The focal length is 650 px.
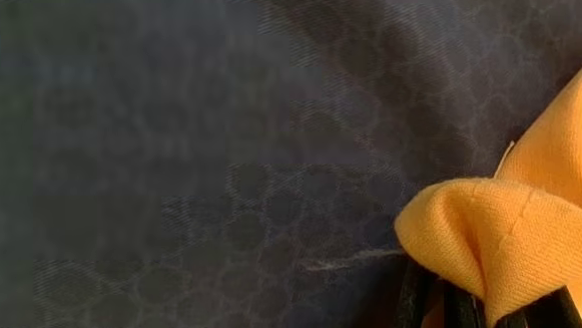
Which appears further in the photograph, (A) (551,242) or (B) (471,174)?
(B) (471,174)

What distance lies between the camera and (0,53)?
0.098 meters

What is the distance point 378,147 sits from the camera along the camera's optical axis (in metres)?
0.117

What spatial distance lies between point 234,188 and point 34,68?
3.2 cm

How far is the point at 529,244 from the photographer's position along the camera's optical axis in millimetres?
98

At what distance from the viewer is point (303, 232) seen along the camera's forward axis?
115 mm

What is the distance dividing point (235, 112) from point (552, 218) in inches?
2.10

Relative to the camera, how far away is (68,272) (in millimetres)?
104

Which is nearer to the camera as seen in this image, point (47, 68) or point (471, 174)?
point (47, 68)

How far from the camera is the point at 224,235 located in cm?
11.0

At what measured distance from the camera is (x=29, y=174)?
0.330ft

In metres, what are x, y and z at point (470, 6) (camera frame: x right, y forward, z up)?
(0.033, 0.120, 0.029)

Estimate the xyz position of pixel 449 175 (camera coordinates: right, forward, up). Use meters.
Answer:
(0.031, 0.124, -0.002)

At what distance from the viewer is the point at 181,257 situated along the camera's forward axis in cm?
10.9

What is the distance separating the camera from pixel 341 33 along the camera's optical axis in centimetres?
11.1

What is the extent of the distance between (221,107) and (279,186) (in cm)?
1.6

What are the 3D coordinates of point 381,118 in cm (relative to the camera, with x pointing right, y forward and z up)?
(1.6, 11.6, 0.8)

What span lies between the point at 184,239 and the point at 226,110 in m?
0.021

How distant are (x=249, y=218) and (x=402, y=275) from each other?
3.4 centimetres

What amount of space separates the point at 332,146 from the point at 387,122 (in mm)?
11
